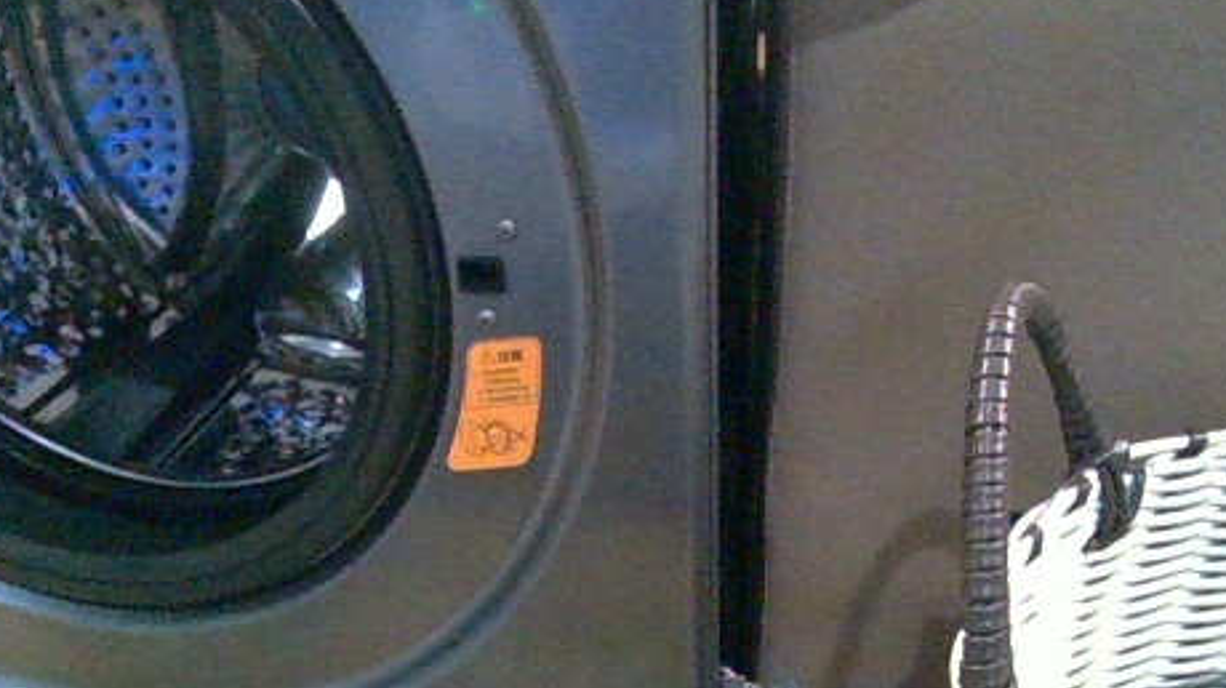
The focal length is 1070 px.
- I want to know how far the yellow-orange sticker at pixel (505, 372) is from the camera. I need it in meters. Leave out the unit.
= 0.447
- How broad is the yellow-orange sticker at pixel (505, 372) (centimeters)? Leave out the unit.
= 3.2
